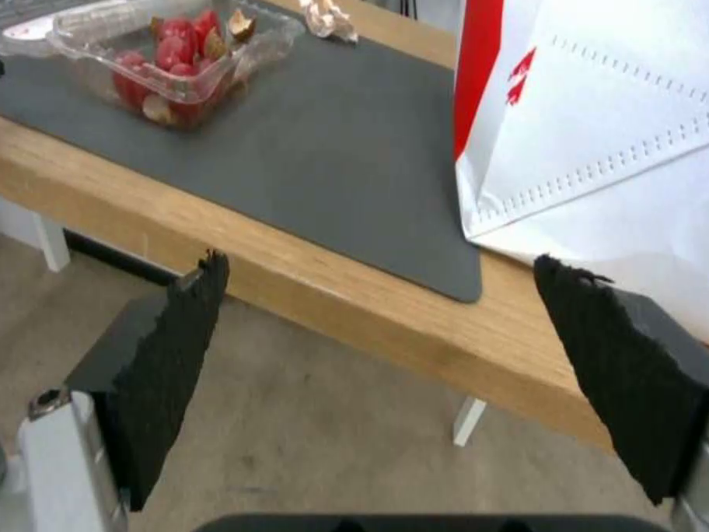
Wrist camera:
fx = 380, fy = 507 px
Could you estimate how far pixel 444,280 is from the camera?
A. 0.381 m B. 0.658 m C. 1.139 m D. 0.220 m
D.
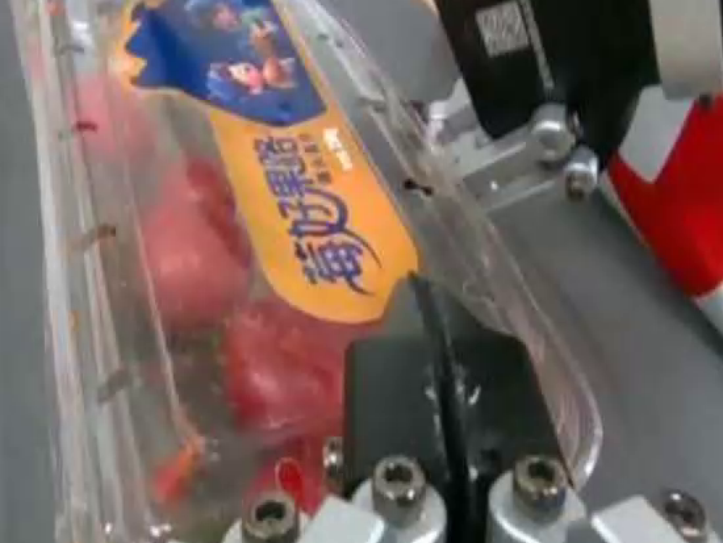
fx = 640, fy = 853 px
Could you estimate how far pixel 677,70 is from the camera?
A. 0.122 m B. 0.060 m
A.
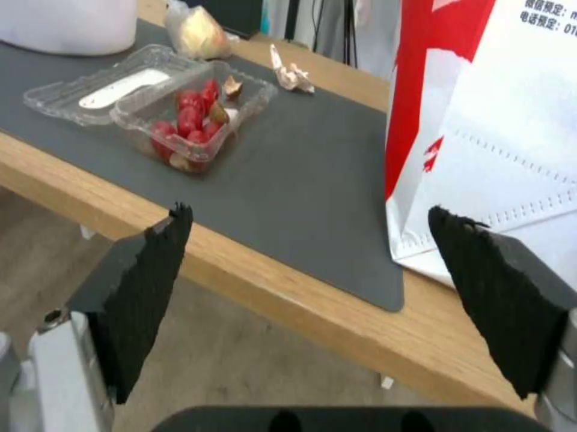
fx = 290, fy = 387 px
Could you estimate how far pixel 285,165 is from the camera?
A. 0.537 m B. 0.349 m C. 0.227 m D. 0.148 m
B.
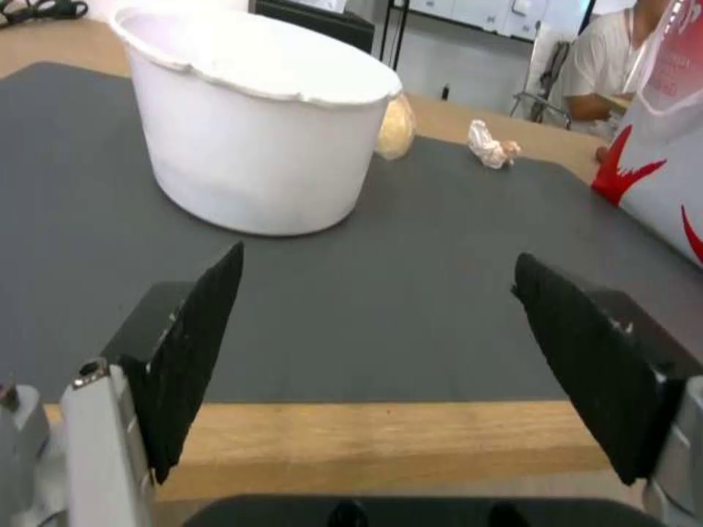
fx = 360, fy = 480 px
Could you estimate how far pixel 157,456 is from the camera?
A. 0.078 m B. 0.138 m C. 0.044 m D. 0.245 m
A.
